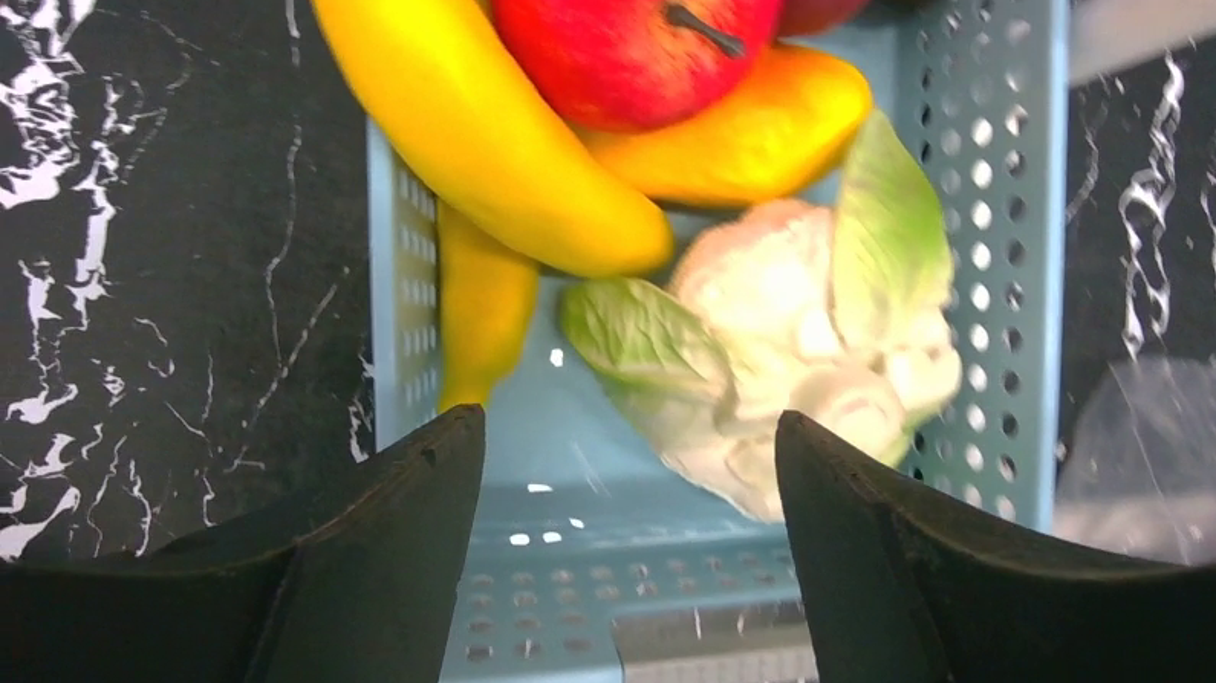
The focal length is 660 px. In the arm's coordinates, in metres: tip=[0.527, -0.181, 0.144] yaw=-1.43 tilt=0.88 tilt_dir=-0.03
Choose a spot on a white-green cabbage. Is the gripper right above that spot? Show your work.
White-green cabbage: pixel (794, 321)
Where the gripper would land: (570, 388)
Offset right in the picture: about 0.059 m
Offset up in the picture: about 0.025 m
Picture right, in the arm's axes = (cos(yaw), sin(yaw)) = (cos(-1.43), sin(-1.43)) = (0.140, -0.990)
Picture up, in the arm's axes = (-sin(yaw), cos(yaw)) = (0.990, 0.140)
Move = offset right * picture right + offset up * picture up = 0.059 * (0.140, -0.990) + 0.025 * (0.990, 0.140) = (0.033, -0.055) m
Target = tip + move = (0.527, -0.181) + (0.033, -0.055) = (0.560, -0.236) m
Length of the move = sqrt(0.033^2 + (-0.055)^2) = 0.064 m
Lined up (within 0.02 m)? 0.064 >= 0.02, so no
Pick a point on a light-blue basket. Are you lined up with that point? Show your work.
Light-blue basket: pixel (618, 561)
Where the gripper would land: (570, 388)
Offset right in the picture: about 0.017 m
Offset up in the picture: about -0.064 m
Picture right, in the arm's axes = (cos(yaw), sin(yaw)) = (cos(-1.43), sin(-1.43)) = (0.140, -0.990)
Picture up, in the arm's axes = (-sin(yaw), cos(yaw)) = (0.990, 0.140)
Move = offset right * picture right + offset up * picture up = 0.017 * (0.140, -0.990) + (-0.064) * (0.990, 0.140) = (-0.061, -0.026) m
Target = tip + move = (0.527, -0.181) + (-0.061, -0.026) = (0.466, -0.207) m
Length of the move = sqrt((-0.061)^2 + (-0.026)^2) = 0.066 m
Lined up (within 0.02 m)? 0.066 >= 0.02, so no
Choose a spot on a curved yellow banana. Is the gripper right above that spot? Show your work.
Curved yellow banana: pixel (444, 89)
Where the gripper would land: (570, 388)
Offset right in the picture: about -0.041 m
Offset up in the picture: about 0.077 m
Picture right, in the arm's axes = (cos(yaw), sin(yaw)) = (cos(-1.43), sin(-1.43)) = (0.140, -0.990)
Picture up, in the arm's axes = (-sin(yaw), cos(yaw)) = (0.990, 0.140)
Move = offset right * picture right + offset up * picture up = -0.041 * (0.140, -0.990) + 0.077 * (0.990, 0.140) = (0.070, 0.051) m
Target = tip + move = (0.527, -0.181) + (0.070, 0.051) = (0.597, -0.130) m
Length of the move = sqrt(0.070^2 + 0.051^2) = 0.087 m
Lined up (within 0.02 m)? 0.087 >= 0.02, so no
